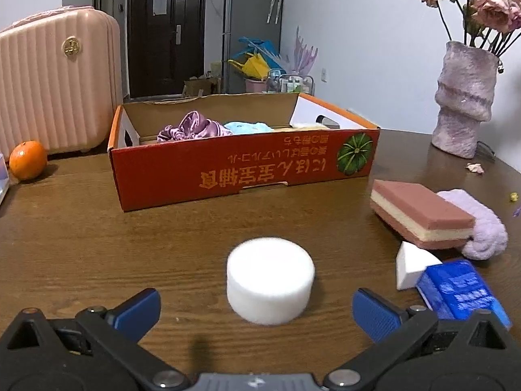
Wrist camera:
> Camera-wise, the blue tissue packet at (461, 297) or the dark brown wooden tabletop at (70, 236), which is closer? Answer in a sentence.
Comparing how far the blue tissue packet at (461, 297) and the dark brown wooden tabletop at (70, 236) are from the camera, the nearer is the blue tissue packet.
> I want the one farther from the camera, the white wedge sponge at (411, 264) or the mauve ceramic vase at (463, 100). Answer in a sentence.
In terms of distance to the camera, between the white wedge sponge at (411, 264) and the mauve ceramic vase at (463, 100) the larger belongs to the mauve ceramic vase.
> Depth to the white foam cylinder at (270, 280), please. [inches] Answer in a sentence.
Seen from the camera, the white foam cylinder at (270, 280) lies at a depth of 7.3 inches.
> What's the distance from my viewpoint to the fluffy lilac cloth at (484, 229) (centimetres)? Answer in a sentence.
Relative to the camera, the fluffy lilac cloth at (484, 229) sits at a depth of 23.1 centimetres.
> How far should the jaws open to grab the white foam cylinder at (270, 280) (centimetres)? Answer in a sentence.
The physical width of the white foam cylinder at (270, 280) comes out to 5.6 centimetres.
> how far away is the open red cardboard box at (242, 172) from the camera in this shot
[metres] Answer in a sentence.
Looking through the camera, the open red cardboard box at (242, 172) is about 0.323 metres away.
